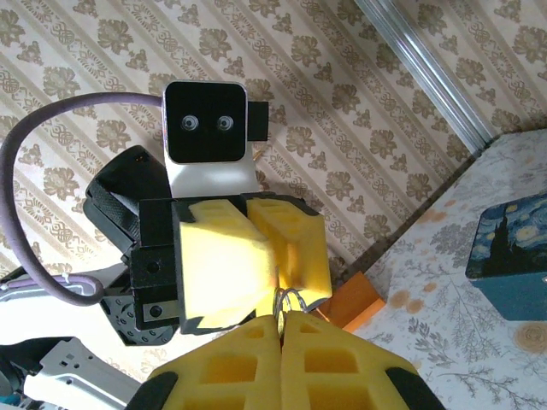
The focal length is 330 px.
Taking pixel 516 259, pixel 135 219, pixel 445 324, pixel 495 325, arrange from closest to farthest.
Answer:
pixel 135 219, pixel 516 259, pixel 495 325, pixel 445 324

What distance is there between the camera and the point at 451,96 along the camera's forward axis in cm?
75.6

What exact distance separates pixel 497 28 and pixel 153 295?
27.73 inches

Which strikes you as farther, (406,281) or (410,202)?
(410,202)

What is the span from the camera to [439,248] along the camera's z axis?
0.582 m

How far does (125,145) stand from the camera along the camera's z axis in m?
0.688

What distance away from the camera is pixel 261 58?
28.20 inches

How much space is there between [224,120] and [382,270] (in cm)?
56.9

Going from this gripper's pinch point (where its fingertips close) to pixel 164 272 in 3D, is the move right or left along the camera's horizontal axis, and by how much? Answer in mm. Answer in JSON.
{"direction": "left", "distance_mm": 58}

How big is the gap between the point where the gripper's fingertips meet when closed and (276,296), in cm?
1.4

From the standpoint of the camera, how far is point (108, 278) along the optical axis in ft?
1.023

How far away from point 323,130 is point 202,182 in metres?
0.601

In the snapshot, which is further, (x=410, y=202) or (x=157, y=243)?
(x=410, y=202)

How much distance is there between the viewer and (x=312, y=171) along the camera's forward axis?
2.469 feet

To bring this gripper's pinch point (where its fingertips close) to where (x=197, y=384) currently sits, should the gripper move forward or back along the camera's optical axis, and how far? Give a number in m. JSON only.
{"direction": "back", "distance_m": 0.034}

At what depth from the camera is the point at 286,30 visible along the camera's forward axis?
2.361 ft

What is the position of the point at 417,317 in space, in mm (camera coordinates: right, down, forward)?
(212, 169, 497)

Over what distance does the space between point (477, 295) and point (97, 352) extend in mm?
729

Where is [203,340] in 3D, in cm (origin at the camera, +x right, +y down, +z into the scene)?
(-16.0, 30.1, 73.6)

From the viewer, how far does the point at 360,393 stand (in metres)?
0.058

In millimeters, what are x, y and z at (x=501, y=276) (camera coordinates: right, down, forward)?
(237, 75, 348)

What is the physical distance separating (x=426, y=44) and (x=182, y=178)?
0.746 m

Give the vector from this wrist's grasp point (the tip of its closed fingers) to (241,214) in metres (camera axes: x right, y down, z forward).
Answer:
(-0.015, -0.031, 0.044)

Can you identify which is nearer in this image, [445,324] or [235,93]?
[235,93]

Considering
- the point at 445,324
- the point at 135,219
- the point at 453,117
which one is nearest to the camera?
the point at 135,219

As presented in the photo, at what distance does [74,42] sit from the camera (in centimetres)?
65.7

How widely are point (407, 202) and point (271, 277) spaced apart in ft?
2.485
